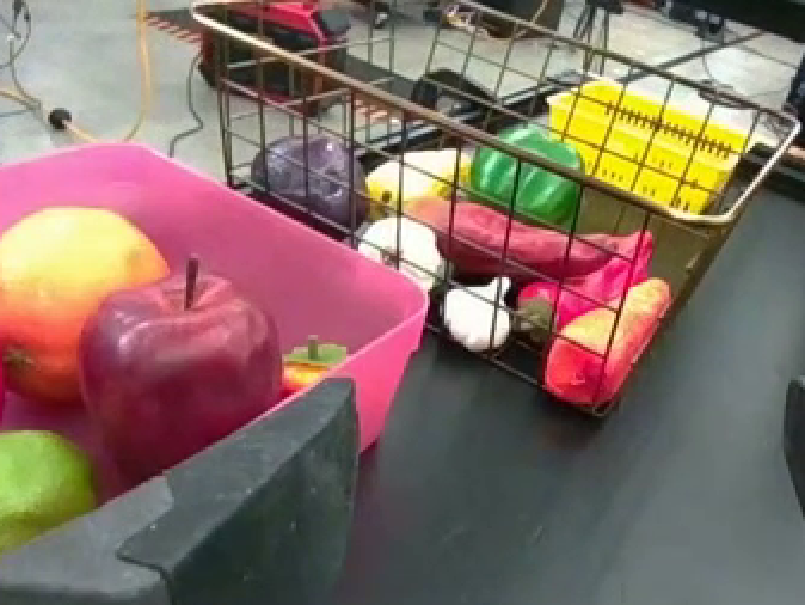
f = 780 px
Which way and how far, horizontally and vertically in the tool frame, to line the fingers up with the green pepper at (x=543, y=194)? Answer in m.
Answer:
Aligning the claw with the green pepper at (x=543, y=194) in the tool frame takes 0.010 metres right and 0.053 metres down.
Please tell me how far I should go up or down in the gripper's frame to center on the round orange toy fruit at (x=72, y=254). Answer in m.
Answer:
The up/down offset of the round orange toy fruit at (x=72, y=254) from the tool axis, in the gripper's frame, is 0.033 metres down.
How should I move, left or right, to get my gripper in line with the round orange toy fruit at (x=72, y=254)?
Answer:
Measured against the claw, the round orange toy fruit at (x=72, y=254) lies left.
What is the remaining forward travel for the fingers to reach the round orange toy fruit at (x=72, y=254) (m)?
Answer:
The forward offset of the round orange toy fruit at (x=72, y=254) from the gripper's fingertips along the approach axis is 0.169 metres.
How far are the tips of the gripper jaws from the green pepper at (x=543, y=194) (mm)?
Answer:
The green pepper at (x=543, y=194) is located 340 millimetres from the end effector's fingertips.
